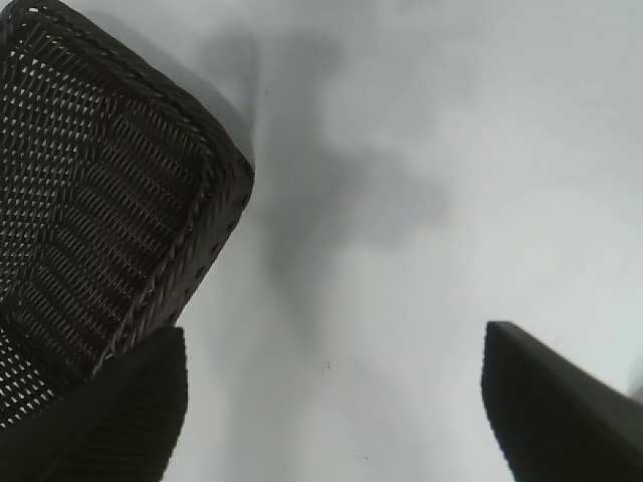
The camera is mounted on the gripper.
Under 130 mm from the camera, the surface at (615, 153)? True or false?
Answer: False.
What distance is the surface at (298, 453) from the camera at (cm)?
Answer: 34.1
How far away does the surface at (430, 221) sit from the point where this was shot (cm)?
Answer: 32.4
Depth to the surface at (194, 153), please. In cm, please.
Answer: 37.3
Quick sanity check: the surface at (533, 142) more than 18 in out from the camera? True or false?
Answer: False.
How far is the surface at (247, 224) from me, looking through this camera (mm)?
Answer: 365
